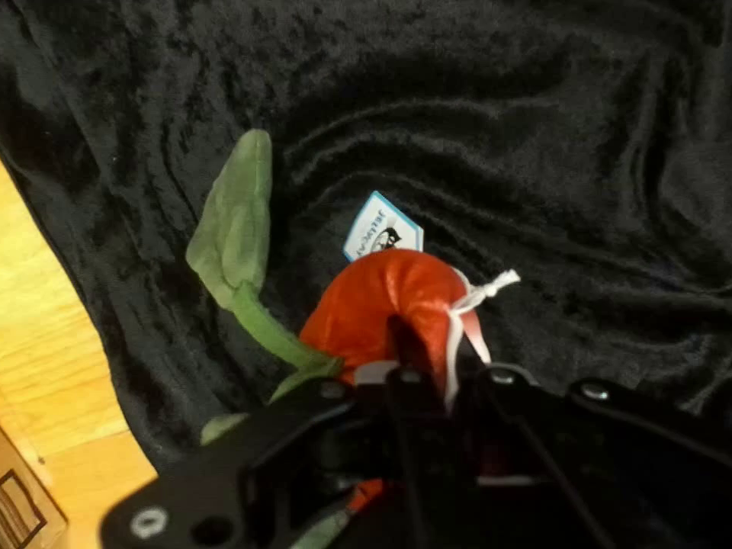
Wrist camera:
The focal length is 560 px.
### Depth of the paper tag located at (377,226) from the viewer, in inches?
It's about 9.8 in away.

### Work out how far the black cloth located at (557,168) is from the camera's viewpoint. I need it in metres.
Estimated at 0.242 m.

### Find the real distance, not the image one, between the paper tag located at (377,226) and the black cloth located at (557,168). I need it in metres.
~0.079 m

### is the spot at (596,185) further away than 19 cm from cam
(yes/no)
Yes

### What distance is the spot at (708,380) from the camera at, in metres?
About 0.256 m.

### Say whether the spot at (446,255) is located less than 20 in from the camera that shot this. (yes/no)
Yes

